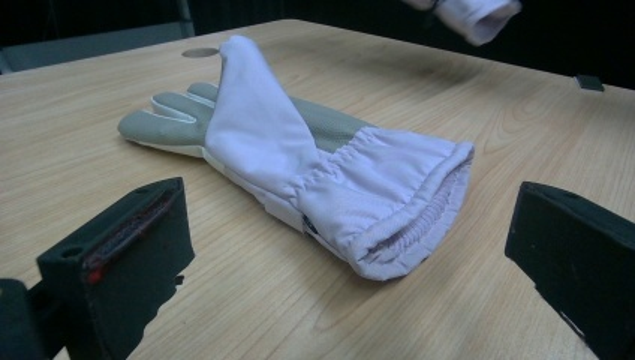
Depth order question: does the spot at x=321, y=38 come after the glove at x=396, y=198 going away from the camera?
yes
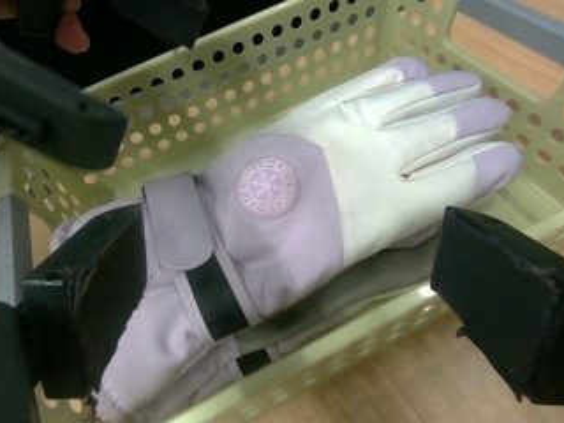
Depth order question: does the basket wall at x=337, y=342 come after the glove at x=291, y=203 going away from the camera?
no
